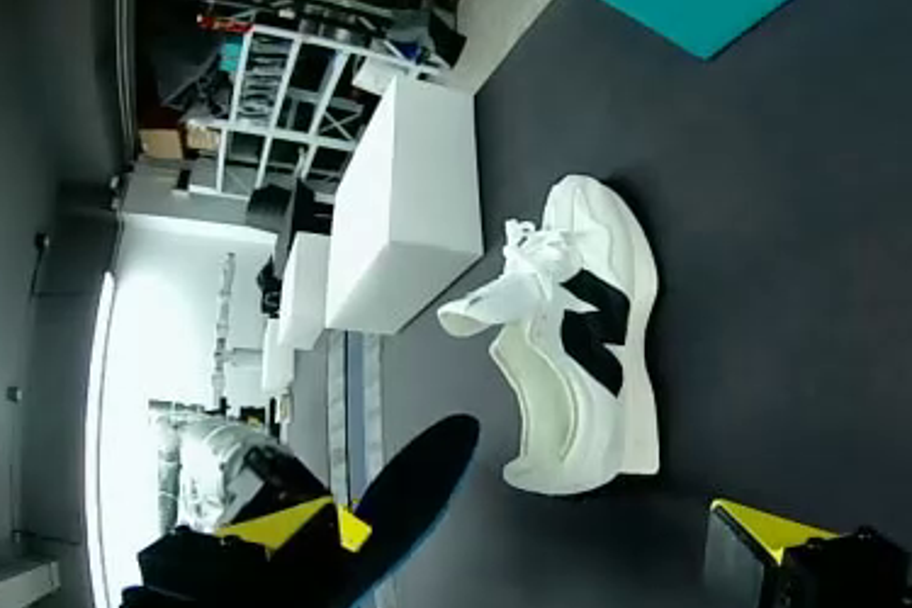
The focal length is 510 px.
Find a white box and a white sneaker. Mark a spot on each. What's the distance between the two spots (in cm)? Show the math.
White box: at (404, 212), depth: about 64.8 cm
White sneaker: at (572, 297), depth: about 41.0 cm
Offset across the image: about 23.2 cm
Depth offset = 64.8 - 41.0 = 23.8 cm
Straight-line distance = sqrt(offset across the image^2 + depth offset^2) = sqrt(23.2^2 + 23.8^2) = 33.2 cm
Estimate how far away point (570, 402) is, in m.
0.417
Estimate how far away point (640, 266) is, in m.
0.422
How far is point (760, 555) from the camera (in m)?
0.078
